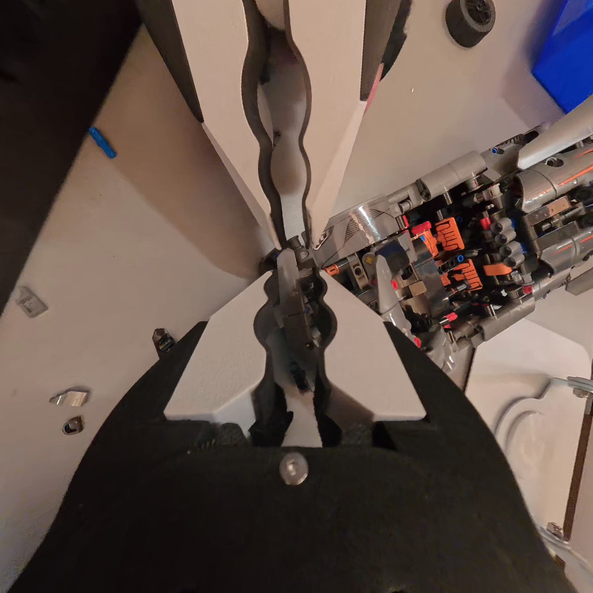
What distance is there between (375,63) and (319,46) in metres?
0.02

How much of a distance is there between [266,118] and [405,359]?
0.14m

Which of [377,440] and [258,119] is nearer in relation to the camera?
[377,440]

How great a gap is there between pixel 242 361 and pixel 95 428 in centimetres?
13.0

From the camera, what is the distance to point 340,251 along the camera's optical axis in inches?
5.76

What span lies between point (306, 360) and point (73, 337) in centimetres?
13.2

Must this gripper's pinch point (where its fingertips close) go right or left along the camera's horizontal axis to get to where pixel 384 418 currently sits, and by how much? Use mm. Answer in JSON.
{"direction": "right", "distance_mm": 22}

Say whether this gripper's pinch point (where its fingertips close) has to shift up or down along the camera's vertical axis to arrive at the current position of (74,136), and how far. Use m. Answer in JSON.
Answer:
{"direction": "up", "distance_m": 0.073}

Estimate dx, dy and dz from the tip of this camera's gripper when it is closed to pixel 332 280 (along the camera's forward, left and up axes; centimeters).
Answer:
(-3.3, -1.7, -0.7)

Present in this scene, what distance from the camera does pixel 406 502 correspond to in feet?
0.15

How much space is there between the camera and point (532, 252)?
0.526ft

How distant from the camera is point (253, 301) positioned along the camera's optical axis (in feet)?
0.34

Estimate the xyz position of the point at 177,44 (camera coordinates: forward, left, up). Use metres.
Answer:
(0.090, 0.043, 0.091)

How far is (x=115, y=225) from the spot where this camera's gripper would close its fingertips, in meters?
0.11

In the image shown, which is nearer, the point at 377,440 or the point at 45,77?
the point at 377,440

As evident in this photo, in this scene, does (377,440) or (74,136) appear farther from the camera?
(74,136)

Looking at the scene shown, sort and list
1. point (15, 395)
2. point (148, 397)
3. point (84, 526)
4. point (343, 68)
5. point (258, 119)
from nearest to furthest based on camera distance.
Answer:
1. point (84, 526)
2. point (148, 397)
3. point (343, 68)
4. point (258, 119)
5. point (15, 395)

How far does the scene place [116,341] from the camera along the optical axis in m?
0.15

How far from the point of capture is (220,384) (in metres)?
0.07

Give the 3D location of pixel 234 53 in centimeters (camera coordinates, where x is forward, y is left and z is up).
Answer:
(8.9, 2.2, 8.7)

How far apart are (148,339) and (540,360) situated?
0.35 metres

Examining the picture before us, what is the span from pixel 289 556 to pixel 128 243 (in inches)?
6.50

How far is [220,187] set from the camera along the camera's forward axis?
0.17 m

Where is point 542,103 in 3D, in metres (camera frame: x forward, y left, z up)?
(0.260, -0.258, 0.202)

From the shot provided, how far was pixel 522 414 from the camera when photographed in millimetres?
232

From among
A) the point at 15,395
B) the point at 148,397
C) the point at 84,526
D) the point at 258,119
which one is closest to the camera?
the point at 84,526

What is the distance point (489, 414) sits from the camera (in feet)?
0.74
